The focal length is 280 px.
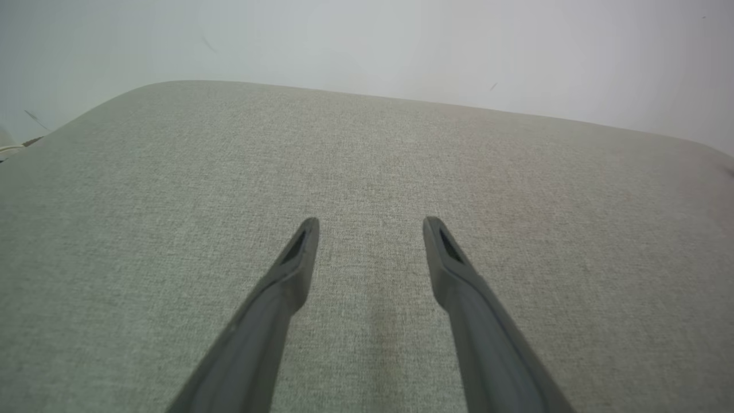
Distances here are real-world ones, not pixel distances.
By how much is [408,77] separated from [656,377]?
552mm

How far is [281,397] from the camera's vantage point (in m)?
0.124

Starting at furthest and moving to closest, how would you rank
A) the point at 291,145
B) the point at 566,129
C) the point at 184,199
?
the point at 566,129
the point at 291,145
the point at 184,199

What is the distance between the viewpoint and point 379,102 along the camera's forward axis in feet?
1.214

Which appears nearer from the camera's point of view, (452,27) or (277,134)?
(277,134)

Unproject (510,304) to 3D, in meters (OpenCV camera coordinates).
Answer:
(0.085, 0.062, 0.164)

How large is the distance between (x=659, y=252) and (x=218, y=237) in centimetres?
31.9

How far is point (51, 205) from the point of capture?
7.27 inches

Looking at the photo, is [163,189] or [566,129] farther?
[566,129]

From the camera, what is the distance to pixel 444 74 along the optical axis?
56.5 cm

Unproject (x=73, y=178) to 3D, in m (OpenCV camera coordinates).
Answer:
(-0.226, -0.016, 0.206)

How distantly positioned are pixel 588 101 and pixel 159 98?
790mm

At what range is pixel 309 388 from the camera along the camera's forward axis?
0.127 m

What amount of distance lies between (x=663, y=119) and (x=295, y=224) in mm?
878

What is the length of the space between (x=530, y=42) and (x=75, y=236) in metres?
0.700

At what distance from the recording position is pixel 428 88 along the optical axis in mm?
581

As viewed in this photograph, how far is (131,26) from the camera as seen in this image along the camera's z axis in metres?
0.496

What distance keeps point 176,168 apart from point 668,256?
388mm

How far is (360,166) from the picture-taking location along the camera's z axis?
241 millimetres

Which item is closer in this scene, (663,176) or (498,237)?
(498,237)

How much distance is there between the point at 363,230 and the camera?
0.624ft

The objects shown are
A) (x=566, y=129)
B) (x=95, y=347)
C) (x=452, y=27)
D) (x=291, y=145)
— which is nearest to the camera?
(x=95, y=347)

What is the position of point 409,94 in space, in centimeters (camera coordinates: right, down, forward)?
(9.2, -21.8, 58.5)
